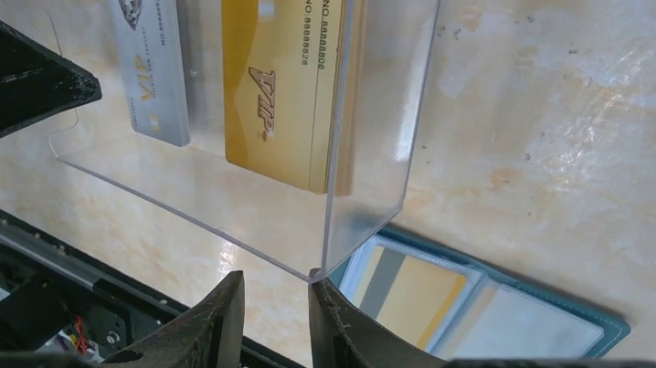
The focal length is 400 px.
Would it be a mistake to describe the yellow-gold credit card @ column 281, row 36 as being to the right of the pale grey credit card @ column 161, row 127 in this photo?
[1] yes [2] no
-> 2
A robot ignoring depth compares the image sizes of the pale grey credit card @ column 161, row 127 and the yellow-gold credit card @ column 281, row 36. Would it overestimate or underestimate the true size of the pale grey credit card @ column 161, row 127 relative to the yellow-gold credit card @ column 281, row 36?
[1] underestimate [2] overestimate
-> 1
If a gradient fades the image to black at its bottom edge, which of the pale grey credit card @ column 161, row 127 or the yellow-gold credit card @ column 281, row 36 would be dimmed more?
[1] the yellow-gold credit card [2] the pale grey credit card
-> 2
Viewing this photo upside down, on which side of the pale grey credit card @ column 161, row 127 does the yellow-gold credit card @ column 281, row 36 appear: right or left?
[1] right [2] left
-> 2
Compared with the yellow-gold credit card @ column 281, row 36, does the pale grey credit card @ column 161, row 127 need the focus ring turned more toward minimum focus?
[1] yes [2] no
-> 2
